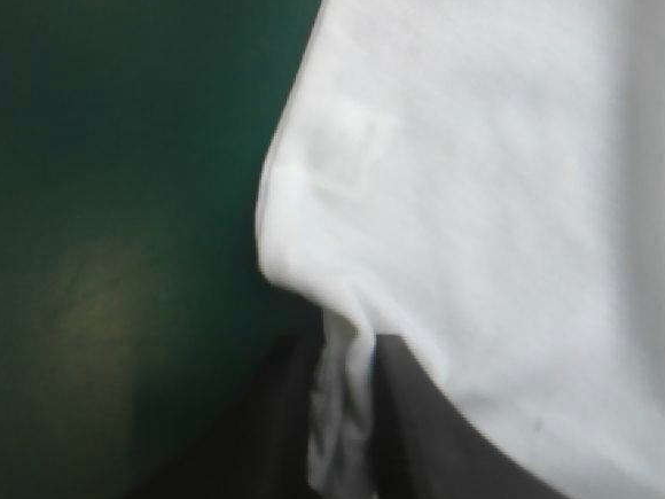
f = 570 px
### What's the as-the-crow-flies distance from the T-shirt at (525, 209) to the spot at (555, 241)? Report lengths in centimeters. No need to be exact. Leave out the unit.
1

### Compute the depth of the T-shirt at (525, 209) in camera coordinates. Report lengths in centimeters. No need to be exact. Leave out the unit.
13

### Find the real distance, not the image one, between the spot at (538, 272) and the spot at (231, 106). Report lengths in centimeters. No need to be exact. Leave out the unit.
8

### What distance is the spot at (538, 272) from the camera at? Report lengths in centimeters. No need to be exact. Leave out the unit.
13

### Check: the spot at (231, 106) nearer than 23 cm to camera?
yes

